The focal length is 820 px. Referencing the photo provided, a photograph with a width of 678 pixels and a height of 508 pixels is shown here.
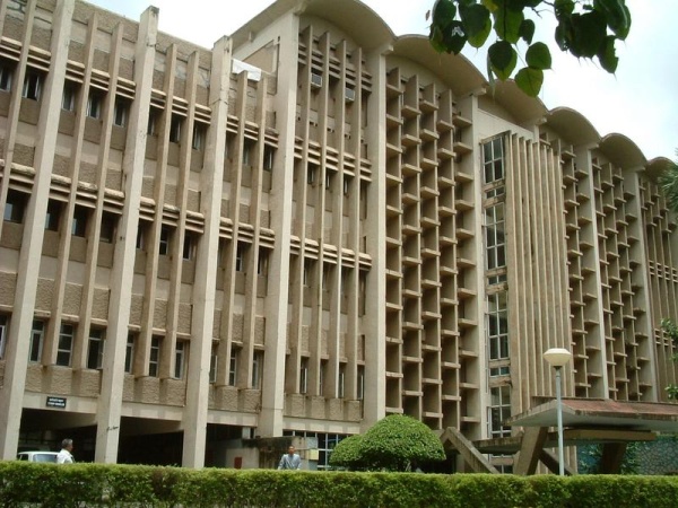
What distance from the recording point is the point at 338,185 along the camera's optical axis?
33688 mm

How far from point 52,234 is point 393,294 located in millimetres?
14361

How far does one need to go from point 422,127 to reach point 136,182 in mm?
16183

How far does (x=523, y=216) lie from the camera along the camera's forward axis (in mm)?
39312

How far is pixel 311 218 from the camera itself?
33.2 m

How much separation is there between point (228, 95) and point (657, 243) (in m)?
31.2

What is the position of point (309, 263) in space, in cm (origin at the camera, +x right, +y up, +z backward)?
(-119, -38, -3262)

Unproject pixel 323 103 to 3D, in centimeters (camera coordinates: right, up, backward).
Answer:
(-64, 629, -3416)

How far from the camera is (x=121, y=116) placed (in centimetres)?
2911

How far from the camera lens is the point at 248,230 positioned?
101 feet

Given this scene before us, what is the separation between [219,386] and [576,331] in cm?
2060

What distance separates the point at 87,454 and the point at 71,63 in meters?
13.7

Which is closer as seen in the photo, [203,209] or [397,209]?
[203,209]

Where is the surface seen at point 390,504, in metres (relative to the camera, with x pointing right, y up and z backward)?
(0.95, -4.63, -15.15)

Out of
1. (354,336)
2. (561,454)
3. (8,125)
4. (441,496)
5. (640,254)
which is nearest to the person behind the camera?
(441,496)

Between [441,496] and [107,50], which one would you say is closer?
[441,496]

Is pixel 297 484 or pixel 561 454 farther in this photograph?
pixel 561 454

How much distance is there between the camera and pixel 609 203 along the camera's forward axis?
158ft

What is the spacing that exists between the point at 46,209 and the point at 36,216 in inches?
28.3

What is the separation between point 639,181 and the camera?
5034cm

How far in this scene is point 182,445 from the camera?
29.0 meters

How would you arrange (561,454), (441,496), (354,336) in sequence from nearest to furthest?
(441,496) → (561,454) → (354,336)

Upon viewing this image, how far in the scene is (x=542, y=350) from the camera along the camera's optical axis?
37.6m
